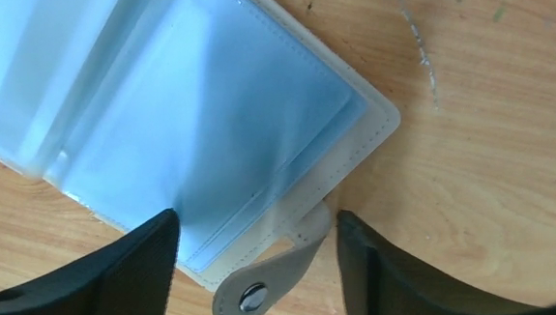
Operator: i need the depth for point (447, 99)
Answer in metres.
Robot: It's 0.128m away.
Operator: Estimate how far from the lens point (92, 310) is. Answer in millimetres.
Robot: It's about 72mm away.
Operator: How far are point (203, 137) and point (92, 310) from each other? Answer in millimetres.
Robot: roughly 75mm
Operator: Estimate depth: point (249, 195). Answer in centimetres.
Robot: That's 14.6cm.
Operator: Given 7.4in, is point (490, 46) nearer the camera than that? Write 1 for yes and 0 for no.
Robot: 1
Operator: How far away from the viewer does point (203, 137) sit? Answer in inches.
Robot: 5.5in from the camera.
